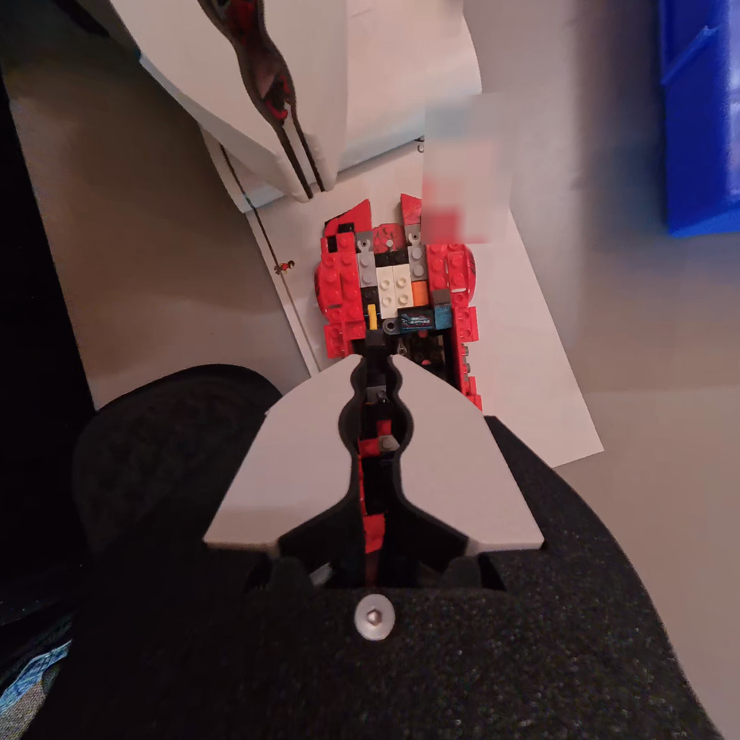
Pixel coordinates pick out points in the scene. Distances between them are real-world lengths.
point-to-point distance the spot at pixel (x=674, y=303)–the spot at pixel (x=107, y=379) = 12 in
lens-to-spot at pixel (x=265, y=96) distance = 6 in
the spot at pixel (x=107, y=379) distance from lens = 8 in
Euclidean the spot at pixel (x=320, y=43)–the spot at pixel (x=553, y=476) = 5 in
